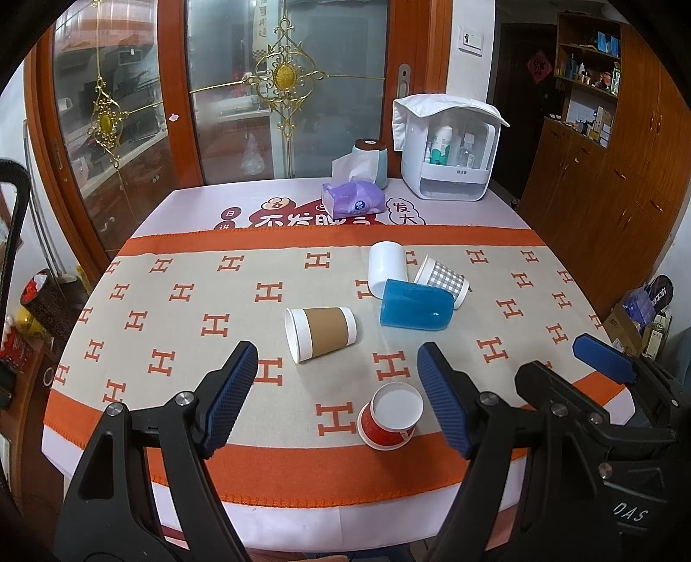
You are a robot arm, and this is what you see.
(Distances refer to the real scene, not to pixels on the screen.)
Point (x=440, y=389) lies at a distance from point (x=383, y=154) of about 72.0 cm.
The estimated depth of point (x=502, y=101) from the camera is 236.6 cm.
In camera coordinates, point (x=211, y=159) has a depth of 77.6 cm.
The scene depth at point (x=440, y=389) is 9.0 cm.
Point (x=483, y=357) and point (x=383, y=154) differ in depth, and the closer of them is point (x=483, y=357).
